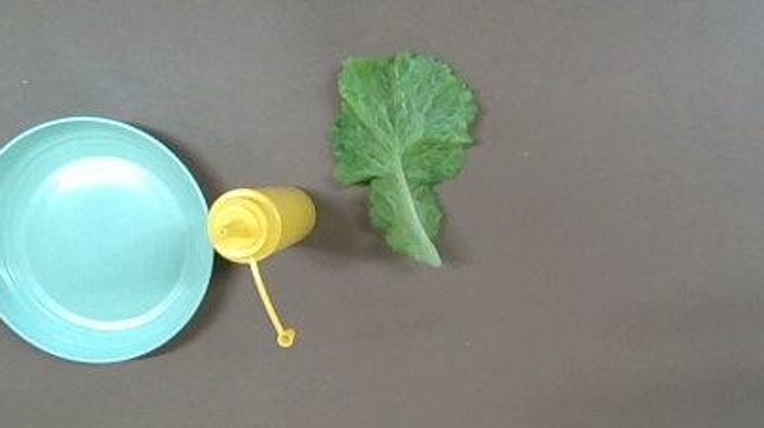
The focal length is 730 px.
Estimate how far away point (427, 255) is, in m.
0.570
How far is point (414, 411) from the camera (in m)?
0.624
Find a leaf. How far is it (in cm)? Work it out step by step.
Pixel: (398, 132)
Opposite edges: (375, 224), (420, 55)
Apparent size = √((420 - 375)² + (224 - 55)²) = 175 px
Actual size ≈ 13.9 cm
Distance from the camera = focal length × actual size / apparent size = 730 × 13.9 / 175 = 58.0 cm
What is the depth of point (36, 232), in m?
0.595
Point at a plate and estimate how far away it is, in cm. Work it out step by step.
Pixel: (85, 227)
Opposite edges: (72, 117), (105, 360)
Apparent size = √((105 - 72)² + (360 - 117)²) = 245 px
Actual size ≈ 19.7 cm
Distance from the camera = focal length × actual size / apparent size = 730 × 19.7 / 245 = 58.7 cm
